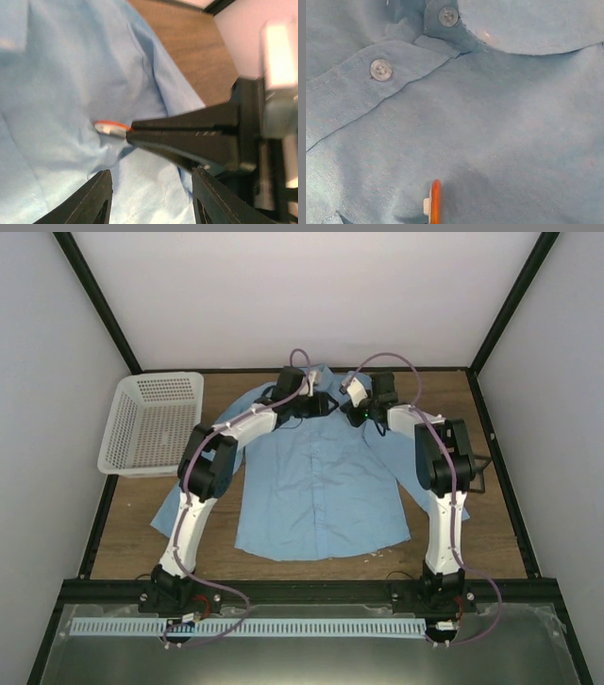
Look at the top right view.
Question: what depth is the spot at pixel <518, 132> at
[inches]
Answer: approximately 6.5 inches

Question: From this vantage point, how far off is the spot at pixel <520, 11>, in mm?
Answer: approximately 191 millimeters

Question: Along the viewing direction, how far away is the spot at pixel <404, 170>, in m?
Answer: approximately 0.148 meters

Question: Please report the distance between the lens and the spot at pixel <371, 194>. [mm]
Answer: approximately 139 millimeters

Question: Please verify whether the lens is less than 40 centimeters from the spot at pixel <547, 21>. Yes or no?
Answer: yes

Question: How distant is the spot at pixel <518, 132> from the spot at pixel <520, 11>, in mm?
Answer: approximately 77 millimeters

